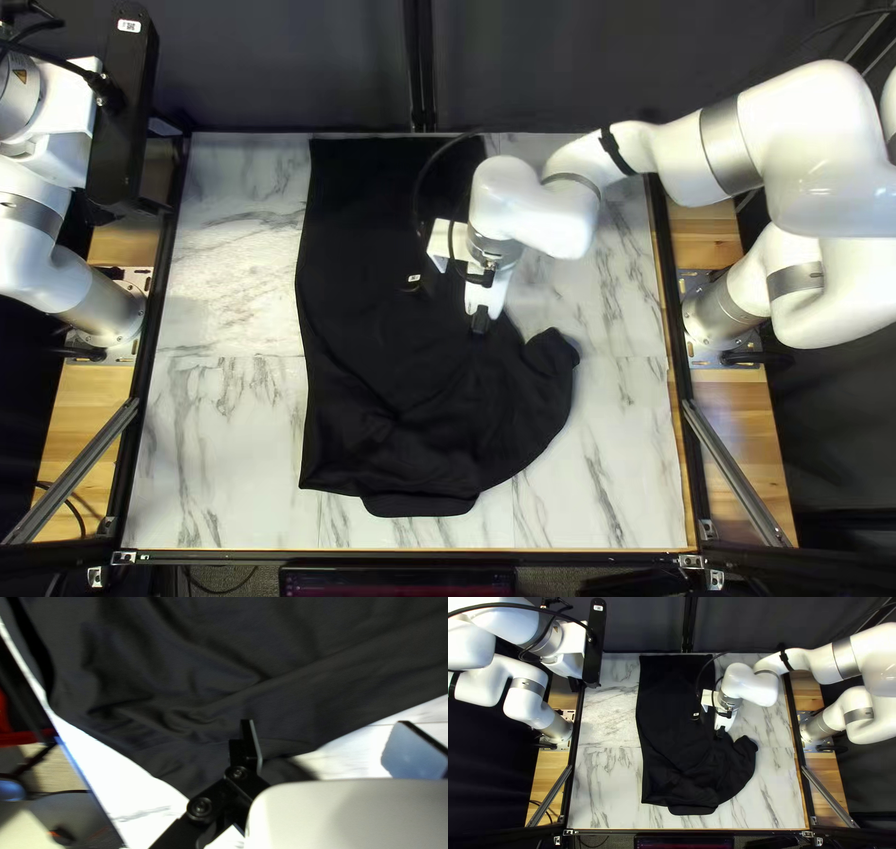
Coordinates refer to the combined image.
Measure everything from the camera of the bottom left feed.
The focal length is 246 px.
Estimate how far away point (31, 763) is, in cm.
90.8
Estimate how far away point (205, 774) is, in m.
0.31
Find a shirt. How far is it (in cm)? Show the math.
Position in the image: (209, 667)
Edge pixels: (50, 697), (434, 697)
Span in pixels = 434 − 50 = 384 px
Physical span ≈ 37.5 cm
Depth = focal length × physical span / span in pixels = 246 × 37.5 / 384 = 24.0 cm
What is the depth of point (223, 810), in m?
0.10
